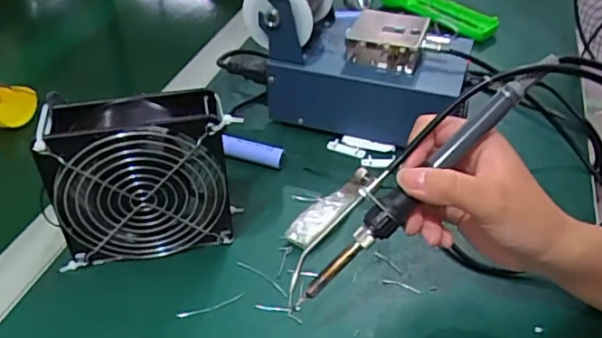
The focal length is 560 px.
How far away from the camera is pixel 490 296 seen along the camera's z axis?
0.403 m

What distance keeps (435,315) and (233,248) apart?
15.9 centimetres

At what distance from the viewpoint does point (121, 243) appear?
411 mm

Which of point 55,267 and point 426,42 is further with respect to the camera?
point 426,42

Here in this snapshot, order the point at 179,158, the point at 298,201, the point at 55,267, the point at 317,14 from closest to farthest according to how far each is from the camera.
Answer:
the point at 179,158, the point at 55,267, the point at 298,201, the point at 317,14

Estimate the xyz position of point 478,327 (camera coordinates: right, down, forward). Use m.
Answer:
(0.123, 0.110, 0.384)

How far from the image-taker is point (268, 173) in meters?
0.503

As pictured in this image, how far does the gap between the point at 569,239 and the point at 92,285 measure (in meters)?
0.324

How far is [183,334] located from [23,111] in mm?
331

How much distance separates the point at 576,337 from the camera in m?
0.370

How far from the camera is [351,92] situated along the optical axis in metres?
0.506

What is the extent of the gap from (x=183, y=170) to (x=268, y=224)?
10.5cm

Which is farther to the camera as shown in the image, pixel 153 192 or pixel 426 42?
pixel 426 42

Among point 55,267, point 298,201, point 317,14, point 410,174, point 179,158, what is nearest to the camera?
point 410,174

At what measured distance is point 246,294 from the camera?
1.317ft

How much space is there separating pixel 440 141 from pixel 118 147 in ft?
0.675

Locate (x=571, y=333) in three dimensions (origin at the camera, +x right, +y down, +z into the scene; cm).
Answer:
(18.1, 11.0, 37.1)

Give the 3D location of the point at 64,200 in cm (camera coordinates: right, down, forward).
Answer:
(-16.0, 2.1, 37.7)

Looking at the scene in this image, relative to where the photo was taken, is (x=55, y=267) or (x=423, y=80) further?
(x=423, y=80)

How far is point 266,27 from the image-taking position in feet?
1.639

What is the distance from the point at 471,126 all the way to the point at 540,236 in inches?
2.98

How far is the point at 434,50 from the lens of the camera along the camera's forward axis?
50.3 centimetres

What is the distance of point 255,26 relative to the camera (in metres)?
0.507
